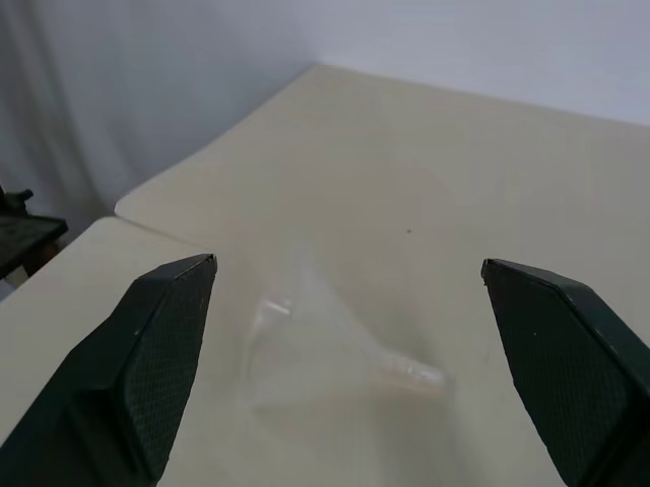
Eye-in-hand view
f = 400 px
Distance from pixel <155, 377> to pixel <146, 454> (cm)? 1.2cm.
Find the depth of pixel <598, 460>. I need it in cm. 6.2cm.
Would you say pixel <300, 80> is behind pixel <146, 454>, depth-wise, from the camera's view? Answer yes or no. Yes.
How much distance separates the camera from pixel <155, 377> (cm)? 6.6cm.
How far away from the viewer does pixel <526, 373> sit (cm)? 8.0cm.
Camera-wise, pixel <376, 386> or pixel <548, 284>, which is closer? Pixel <548, 284>.
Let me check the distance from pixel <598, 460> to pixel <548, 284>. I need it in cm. 3.0cm.
